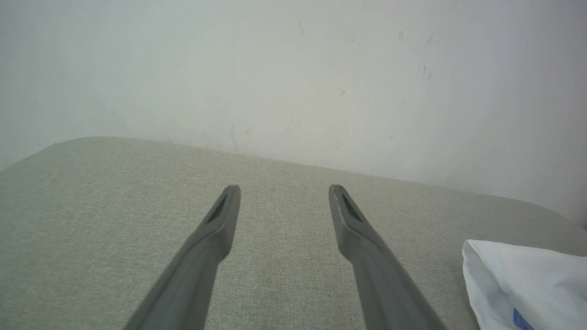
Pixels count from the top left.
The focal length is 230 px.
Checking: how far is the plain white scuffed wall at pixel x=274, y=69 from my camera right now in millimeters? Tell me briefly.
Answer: From the lens, the plain white scuffed wall at pixel x=274, y=69 is about 473 millimeters away.
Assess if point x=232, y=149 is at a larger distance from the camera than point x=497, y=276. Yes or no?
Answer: Yes.
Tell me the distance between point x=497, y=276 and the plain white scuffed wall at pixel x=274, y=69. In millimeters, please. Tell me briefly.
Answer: Point x=497, y=276 and the plain white scuffed wall at pixel x=274, y=69 are 467 millimeters apart.
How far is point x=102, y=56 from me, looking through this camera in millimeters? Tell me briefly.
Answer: Point x=102, y=56 is at a depth of 449 millimeters.
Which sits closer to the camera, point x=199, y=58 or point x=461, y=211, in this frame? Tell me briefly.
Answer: Depth-wise, of point x=199, y=58 and point x=461, y=211, the nearer is point x=461, y=211.
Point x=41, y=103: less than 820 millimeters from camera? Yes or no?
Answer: Yes.
